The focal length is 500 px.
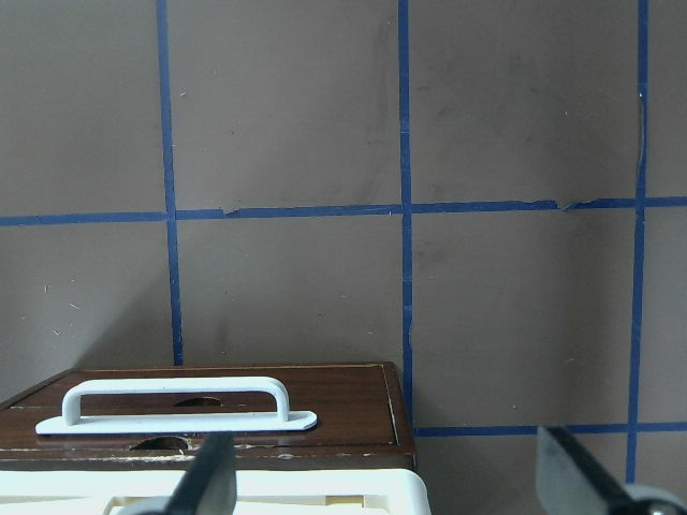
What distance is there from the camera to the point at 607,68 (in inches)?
19.28

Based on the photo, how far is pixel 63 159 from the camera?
0.51 meters

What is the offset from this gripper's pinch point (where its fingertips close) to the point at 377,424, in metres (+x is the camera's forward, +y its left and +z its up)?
(0.203, -0.011, -0.062)

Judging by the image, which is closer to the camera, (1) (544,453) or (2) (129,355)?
(1) (544,453)

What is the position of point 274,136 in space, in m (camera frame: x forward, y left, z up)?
(0.504, 0.071, 0.124)

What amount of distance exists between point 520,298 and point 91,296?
44.7 cm

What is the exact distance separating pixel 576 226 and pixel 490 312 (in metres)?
0.12

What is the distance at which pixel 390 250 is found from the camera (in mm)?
512

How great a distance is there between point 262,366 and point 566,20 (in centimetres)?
46.0

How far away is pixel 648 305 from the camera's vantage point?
51.1 cm

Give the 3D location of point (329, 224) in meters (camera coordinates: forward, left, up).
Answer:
(0.511, 0.016, 0.036)

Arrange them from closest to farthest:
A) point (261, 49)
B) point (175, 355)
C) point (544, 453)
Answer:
point (544, 453), point (261, 49), point (175, 355)

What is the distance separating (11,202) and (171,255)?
176 mm

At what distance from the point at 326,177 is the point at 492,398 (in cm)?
28.8

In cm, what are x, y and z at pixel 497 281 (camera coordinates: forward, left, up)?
(51.2, -15.7, -2.3)

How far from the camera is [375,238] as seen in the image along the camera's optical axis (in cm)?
51.1

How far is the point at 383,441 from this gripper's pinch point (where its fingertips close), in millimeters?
186

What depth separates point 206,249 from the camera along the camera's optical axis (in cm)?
51.7

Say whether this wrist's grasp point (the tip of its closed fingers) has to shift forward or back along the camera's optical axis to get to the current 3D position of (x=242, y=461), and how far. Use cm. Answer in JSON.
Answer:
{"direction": "forward", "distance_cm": 15.7}

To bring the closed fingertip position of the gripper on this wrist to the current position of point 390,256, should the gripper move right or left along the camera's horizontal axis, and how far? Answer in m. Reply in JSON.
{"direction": "right", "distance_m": 0.034}

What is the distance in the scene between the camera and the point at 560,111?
495mm

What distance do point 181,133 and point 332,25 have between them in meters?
0.18

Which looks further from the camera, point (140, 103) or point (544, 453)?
point (140, 103)

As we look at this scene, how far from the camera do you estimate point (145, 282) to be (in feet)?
1.71

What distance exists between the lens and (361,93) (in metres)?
0.50

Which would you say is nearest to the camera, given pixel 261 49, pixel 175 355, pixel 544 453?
pixel 544 453
